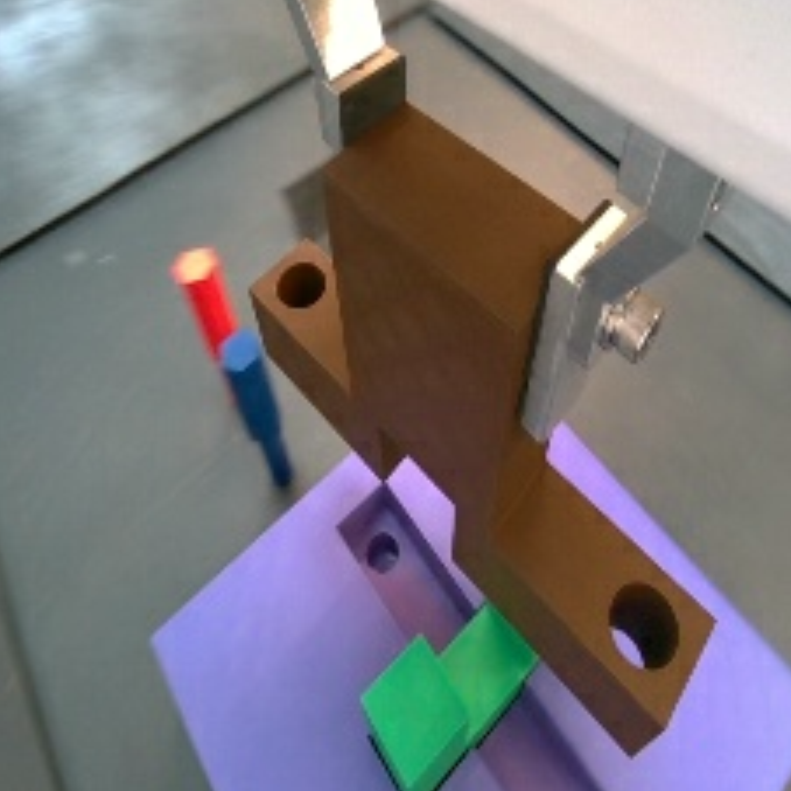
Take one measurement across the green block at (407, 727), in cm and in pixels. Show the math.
Actual size: about 3.2 cm
Edges: (378, 744), (458, 701)
Size in pixels = sqrt((458 - 378)^2 + (744 - 701)^2) = 91 px
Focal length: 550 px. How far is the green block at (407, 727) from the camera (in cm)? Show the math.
Distance = focal length * actual size / size in pixels = 550 * 3.2 / 91 = 19.3 cm
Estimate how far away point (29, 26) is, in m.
0.471
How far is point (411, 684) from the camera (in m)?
0.208
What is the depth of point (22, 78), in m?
0.471
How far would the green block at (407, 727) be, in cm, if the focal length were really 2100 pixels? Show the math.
Distance = focal length * actual size / size in pixels = 2100 * 3.2 / 91 = 73.8 cm
